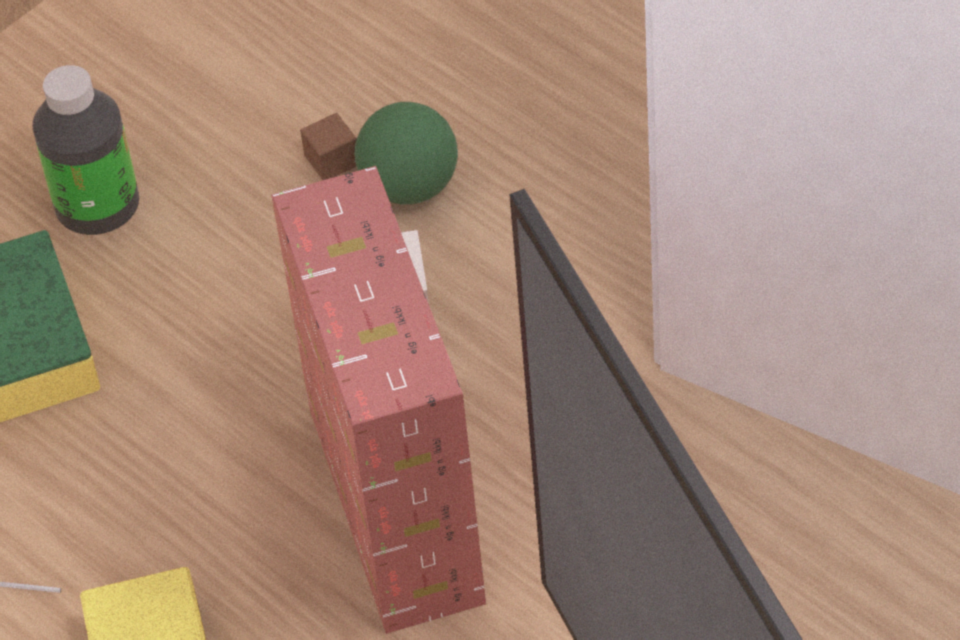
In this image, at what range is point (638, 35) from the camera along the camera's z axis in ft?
6.62

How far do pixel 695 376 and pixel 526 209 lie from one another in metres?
0.46

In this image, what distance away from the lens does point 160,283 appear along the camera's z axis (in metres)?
1.91

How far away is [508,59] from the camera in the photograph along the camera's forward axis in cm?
201.2

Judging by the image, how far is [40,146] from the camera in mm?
1886

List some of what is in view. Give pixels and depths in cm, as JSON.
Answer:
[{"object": "bottle", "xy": [84, 154], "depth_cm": 187.7}, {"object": "cube", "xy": [329, 146], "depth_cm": 193.6}]

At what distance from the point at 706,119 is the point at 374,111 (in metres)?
0.41

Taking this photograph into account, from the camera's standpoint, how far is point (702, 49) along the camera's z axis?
1.59 metres

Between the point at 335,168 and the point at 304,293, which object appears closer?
the point at 304,293

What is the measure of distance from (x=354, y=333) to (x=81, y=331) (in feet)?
0.95

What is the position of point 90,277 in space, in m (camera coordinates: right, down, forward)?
(-0.251, -0.027, 1.917)

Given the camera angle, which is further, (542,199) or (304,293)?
(542,199)

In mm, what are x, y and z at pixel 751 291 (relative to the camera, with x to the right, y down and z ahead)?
(158, -17, 1732)

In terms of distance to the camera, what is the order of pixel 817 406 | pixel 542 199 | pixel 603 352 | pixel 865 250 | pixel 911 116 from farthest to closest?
pixel 542 199 > pixel 817 406 > pixel 865 250 > pixel 911 116 > pixel 603 352

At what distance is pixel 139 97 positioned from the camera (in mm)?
2011

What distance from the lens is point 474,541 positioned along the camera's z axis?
169.0cm

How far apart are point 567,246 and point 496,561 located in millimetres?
244

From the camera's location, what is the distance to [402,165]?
1889 mm
